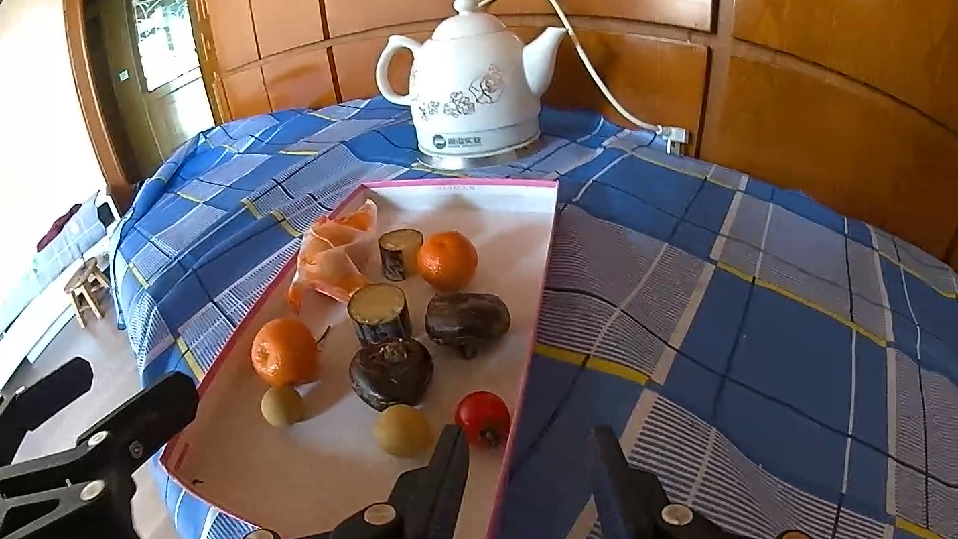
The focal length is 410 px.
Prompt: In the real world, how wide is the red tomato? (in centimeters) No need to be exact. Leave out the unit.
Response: 3

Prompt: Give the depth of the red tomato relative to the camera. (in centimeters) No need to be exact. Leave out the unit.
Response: 18

